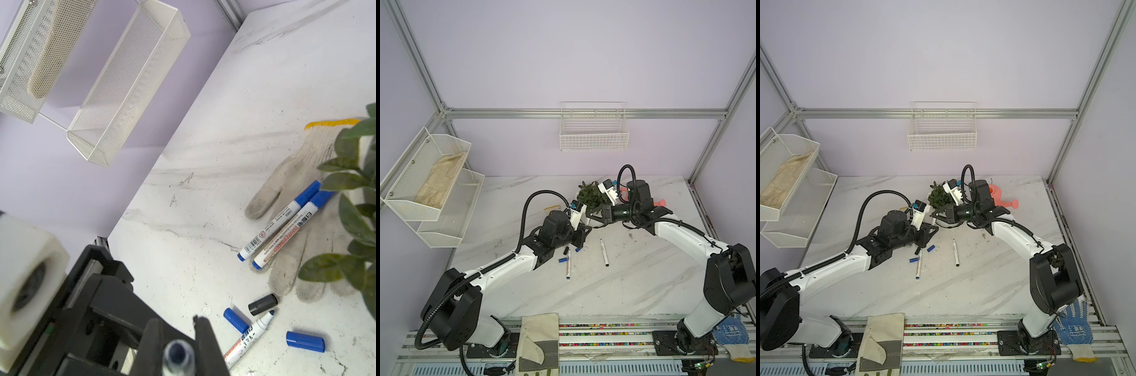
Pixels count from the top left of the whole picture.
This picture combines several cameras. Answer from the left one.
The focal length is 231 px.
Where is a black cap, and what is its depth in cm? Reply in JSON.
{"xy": [263, 304], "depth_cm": 28.2}
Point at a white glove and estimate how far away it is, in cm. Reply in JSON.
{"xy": [310, 228], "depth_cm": 28.0}
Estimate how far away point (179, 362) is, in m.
0.08
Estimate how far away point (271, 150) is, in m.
0.38
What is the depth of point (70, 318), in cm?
13.0
